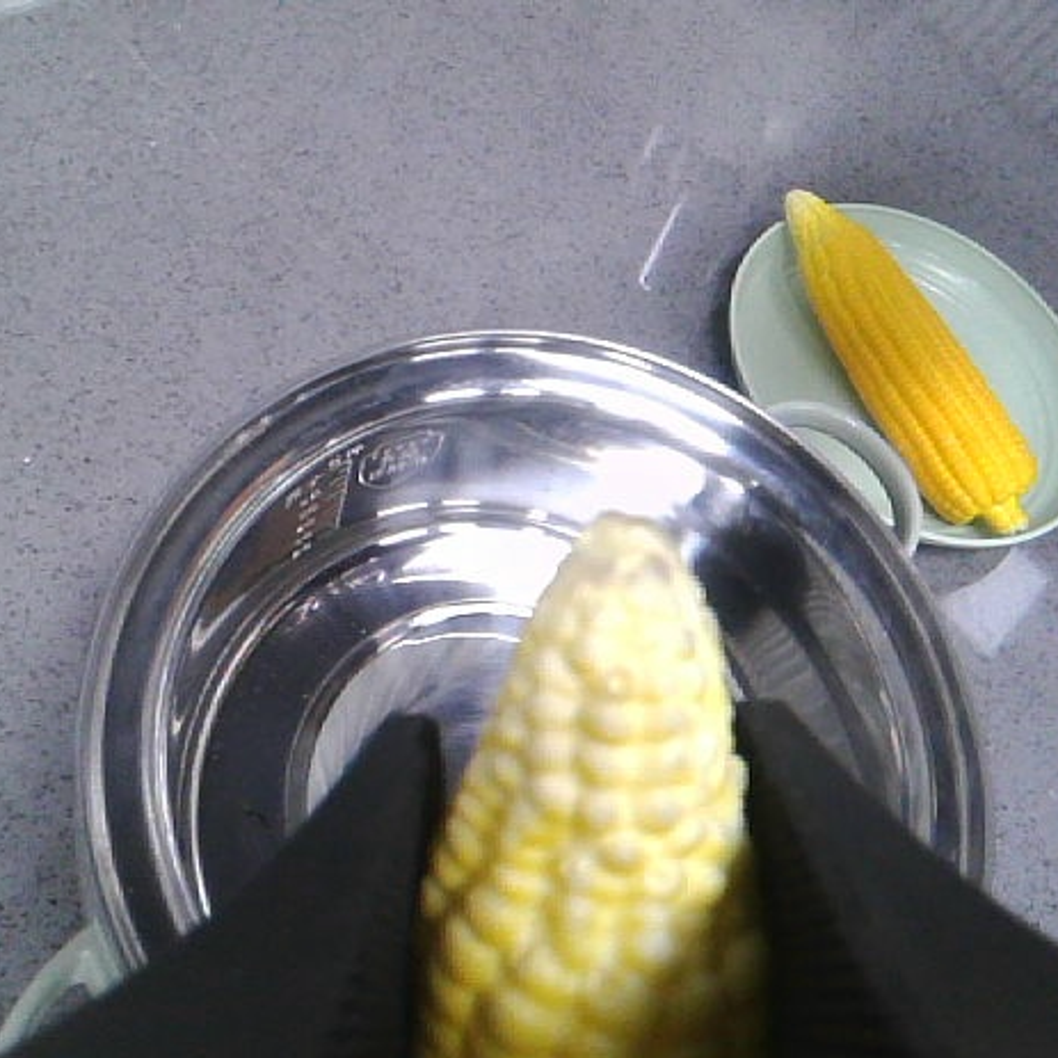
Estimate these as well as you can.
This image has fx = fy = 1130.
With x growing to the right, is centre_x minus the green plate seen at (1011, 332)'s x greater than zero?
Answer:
No
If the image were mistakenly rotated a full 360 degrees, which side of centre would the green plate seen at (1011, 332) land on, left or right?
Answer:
Right
